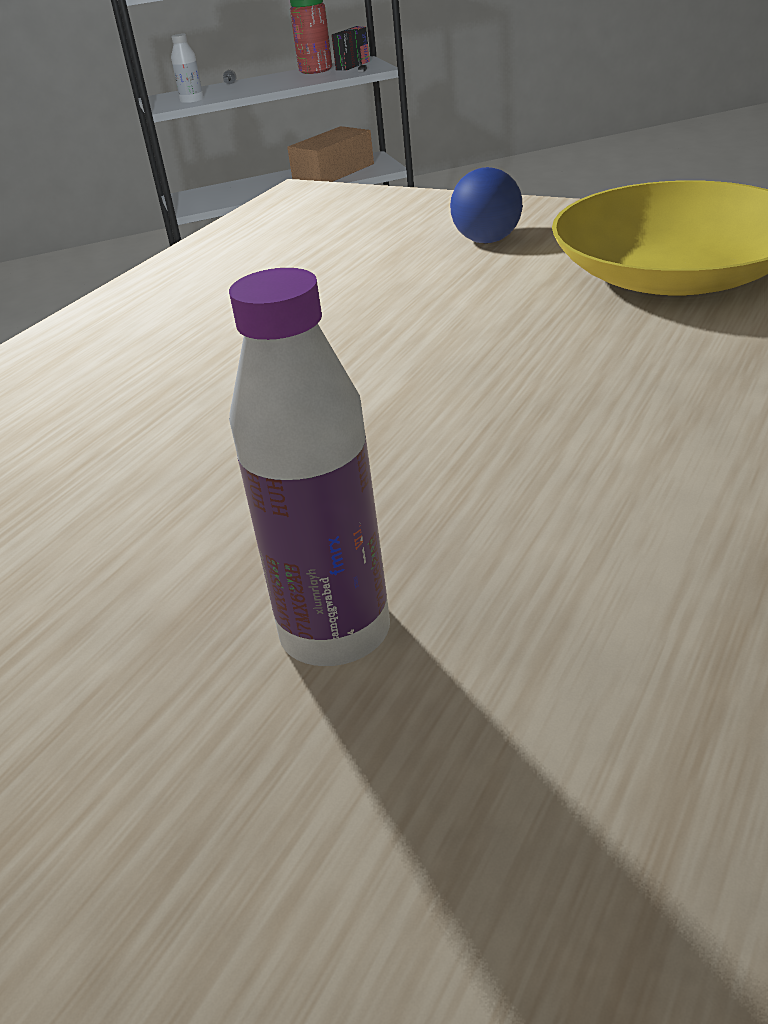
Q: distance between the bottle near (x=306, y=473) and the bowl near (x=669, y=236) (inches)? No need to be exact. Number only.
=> 19
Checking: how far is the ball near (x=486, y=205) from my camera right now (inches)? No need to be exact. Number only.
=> 28
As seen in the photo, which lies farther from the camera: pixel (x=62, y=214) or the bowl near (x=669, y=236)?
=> pixel (x=62, y=214)
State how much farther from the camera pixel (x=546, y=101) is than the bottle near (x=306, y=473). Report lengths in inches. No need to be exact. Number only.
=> 131
